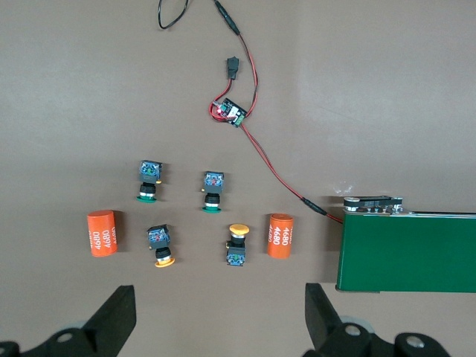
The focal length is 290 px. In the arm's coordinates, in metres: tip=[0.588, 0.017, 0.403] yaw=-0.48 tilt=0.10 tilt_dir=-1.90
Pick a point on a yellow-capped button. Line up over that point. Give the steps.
Yellow-capped button: at (239, 230)
Spot straight below the gripper: (232, 175)
Offset right in the picture ≈ 0.012 m
Offset up in the picture ≈ -0.104 m
Picture right, in the arm's axes = (cos(yaw), sin(yaw)) = (cos(-0.48), sin(-0.48)) = (0.887, -0.462)
Picture up, in the arm's axes = (-sin(yaw), cos(yaw)) = (0.462, 0.887)
Move = offset right · picture right + offset up · picture up = 0.012 · (0.887, -0.462) + (-0.104) · (0.462, 0.887) = (-0.037, -0.098) m
Target = tip + move = (0.588, 0.017) + (-0.037, -0.098) = (0.551, -0.081) m
Length of the move = √((-0.037)² + (-0.098)²) = 0.105 m
Lined up before the move (within 0.02 m)? 0.105 ≥ 0.02, so no
